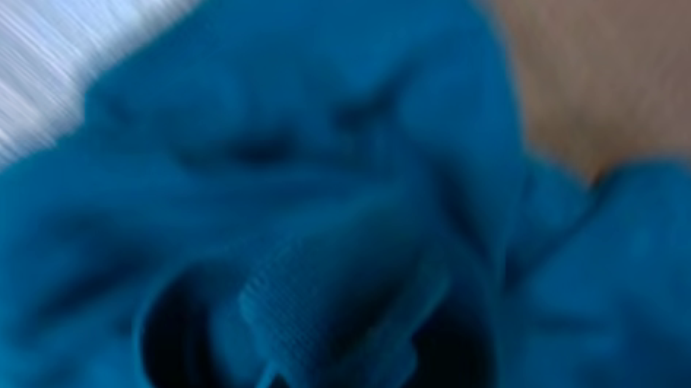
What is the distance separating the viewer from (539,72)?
206mm

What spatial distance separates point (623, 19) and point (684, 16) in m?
0.03

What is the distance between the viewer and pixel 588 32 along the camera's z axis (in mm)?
207

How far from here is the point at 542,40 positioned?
0.20 meters

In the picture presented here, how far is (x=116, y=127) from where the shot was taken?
17.8 centimetres

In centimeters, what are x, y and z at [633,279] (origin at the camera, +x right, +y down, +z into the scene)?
(13.3, 4.0, 22.3)

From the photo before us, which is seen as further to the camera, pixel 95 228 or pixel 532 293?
pixel 532 293

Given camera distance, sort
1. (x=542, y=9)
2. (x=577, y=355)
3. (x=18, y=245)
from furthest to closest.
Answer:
1. (x=577, y=355)
2. (x=542, y=9)
3. (x=18, y=245)

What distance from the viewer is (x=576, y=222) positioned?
213 mm

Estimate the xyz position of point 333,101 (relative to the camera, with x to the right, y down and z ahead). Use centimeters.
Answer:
(-0.5, -3.6, 18.6)

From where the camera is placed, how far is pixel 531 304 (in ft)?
0.71

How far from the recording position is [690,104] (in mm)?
219

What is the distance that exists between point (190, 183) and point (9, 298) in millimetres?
85

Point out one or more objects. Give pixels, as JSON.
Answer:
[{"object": "blue cloth", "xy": [333, 324]}]

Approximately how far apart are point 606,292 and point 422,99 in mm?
126

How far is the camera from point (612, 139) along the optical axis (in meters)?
0.22

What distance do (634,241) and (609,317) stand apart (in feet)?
0.12

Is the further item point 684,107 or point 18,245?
point 684,107
